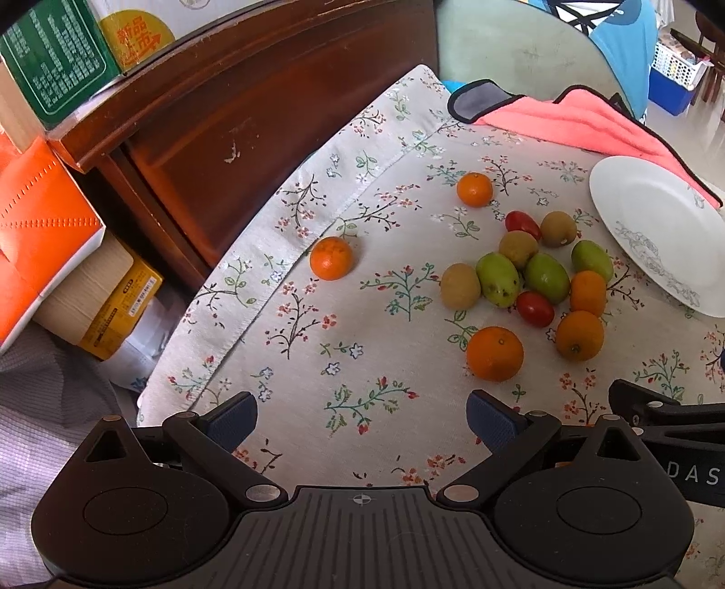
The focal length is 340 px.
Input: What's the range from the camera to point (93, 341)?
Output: It's 29.2 cm away.
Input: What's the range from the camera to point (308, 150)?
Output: It's 28.2 cm away.
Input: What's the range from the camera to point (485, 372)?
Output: It's 17.6 cm away.
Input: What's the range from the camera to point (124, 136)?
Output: It's 13.4 cm away.
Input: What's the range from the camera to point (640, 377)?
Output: It's 16.7 cm away.
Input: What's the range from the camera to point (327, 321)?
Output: It's 22.7 cm away.
